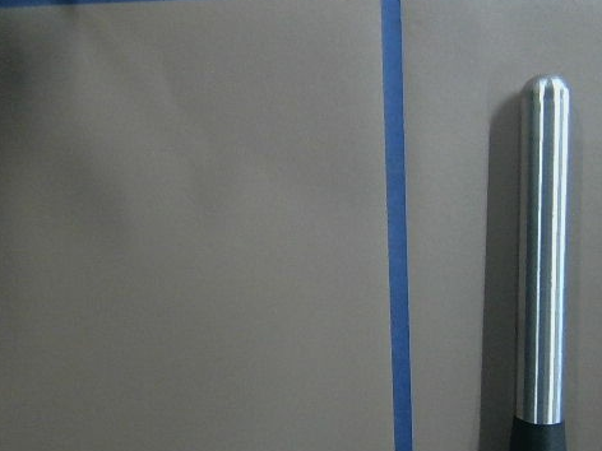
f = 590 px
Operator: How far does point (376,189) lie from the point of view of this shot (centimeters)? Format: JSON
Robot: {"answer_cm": 30.6}
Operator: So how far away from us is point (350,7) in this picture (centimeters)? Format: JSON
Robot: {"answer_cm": 29.8}
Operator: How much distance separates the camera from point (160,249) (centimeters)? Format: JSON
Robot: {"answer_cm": 31.4}
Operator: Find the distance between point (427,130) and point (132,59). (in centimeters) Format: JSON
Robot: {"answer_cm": 15.3}
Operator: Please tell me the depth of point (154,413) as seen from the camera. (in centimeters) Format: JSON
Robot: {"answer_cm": 32.3}
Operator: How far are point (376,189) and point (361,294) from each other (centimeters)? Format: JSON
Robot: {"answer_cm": 5.6}
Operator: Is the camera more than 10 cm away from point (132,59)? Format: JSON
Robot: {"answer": true}
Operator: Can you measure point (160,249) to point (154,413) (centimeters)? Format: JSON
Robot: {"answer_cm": 9.0}
